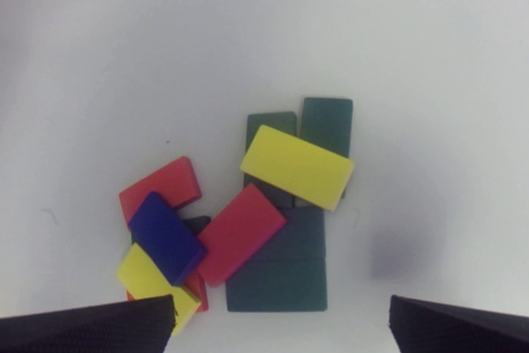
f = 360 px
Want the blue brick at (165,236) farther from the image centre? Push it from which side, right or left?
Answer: Right.
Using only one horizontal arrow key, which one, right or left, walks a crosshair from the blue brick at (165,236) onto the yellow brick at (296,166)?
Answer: Right.
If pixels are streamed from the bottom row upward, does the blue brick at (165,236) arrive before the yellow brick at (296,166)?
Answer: Yes.
